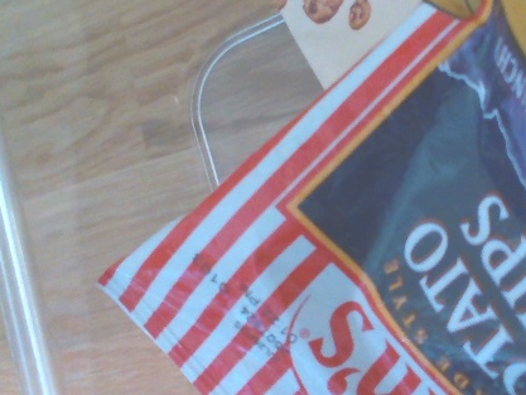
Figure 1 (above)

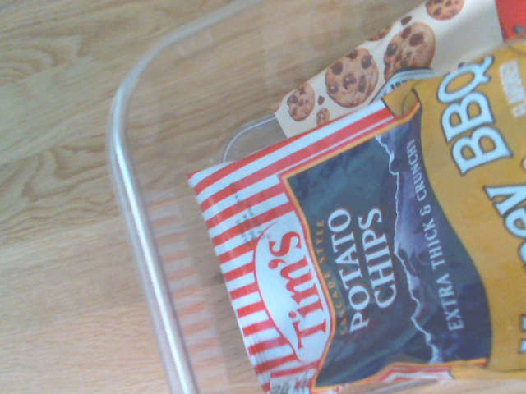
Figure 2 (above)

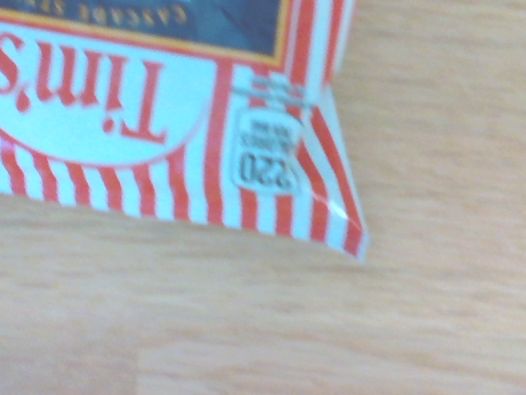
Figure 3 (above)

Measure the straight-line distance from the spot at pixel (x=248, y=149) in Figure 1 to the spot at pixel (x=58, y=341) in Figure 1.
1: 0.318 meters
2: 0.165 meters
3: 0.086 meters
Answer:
3
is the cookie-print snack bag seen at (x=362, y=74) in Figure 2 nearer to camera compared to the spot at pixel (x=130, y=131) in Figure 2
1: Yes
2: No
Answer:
1
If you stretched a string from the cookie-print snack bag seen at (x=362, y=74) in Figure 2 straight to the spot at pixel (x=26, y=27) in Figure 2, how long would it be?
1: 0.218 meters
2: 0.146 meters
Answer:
1
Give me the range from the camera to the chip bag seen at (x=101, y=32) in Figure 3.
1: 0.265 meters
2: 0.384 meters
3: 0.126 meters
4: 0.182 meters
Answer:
4
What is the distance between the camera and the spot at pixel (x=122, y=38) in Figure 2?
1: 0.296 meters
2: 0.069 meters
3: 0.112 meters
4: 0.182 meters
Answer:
1
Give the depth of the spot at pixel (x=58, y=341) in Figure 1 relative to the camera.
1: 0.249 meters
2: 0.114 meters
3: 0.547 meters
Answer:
1
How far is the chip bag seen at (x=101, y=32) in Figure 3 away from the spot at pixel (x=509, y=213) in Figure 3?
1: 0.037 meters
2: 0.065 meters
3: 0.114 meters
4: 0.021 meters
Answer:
3
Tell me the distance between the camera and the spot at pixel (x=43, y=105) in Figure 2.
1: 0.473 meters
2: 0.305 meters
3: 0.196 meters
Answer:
2
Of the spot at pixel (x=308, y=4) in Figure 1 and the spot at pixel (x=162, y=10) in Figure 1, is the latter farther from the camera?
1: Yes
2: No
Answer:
1
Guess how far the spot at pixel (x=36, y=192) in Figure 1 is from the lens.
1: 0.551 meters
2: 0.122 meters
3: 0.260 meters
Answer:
3
